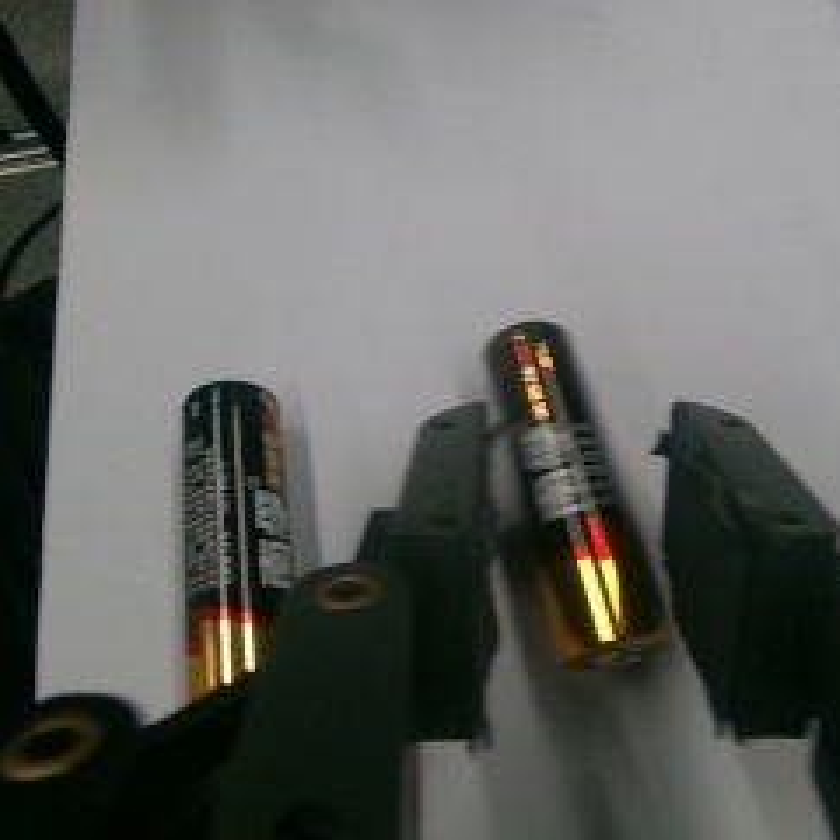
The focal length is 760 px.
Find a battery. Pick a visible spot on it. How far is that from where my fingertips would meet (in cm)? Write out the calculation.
Where the fingertips would meet: at (573, 478), depth ≈ 11.2 cm
Battery: at (239, 551), depth ≈ 10.2 cm
Ahead = object depth - fingertip depth = 10.2 - 11.2 = -1.0 cm
Right of the fingertips ≈ -4.6 cm
Down from the fingertips ≈ 0.9 cm
Distance = sqrt(ahead^2 + right^2 + down^2) = sqrt((-1.0)^2 + (-4.6)^2 + 0.9^2) = 4.8 cm
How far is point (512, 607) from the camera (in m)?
0.107
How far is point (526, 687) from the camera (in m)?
0.102
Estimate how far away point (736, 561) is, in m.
0.072
